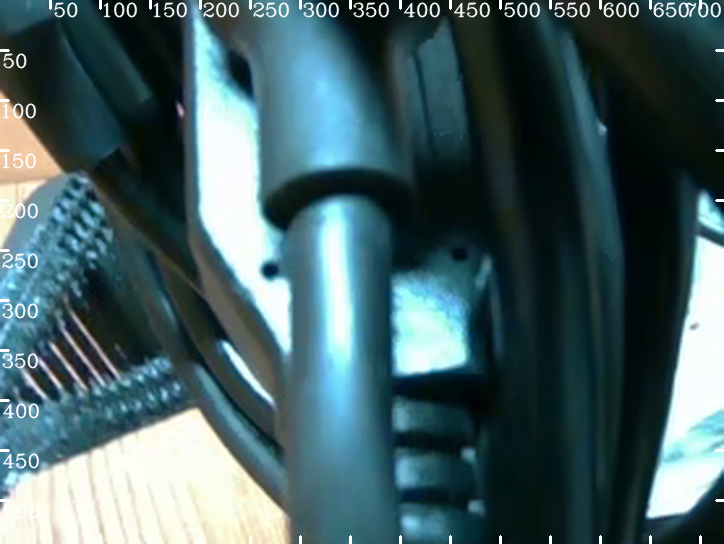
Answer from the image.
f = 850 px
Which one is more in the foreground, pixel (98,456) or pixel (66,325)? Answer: pixel (66,325)
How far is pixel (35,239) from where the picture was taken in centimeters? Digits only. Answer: 20.5
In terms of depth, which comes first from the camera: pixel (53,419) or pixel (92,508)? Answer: pixel (53,419)
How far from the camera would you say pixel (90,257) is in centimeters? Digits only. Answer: 21.0
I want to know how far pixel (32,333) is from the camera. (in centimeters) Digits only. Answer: 19.7
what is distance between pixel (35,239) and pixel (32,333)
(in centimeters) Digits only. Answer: 2.2
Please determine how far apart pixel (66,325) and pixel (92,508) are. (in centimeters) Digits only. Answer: 37.0
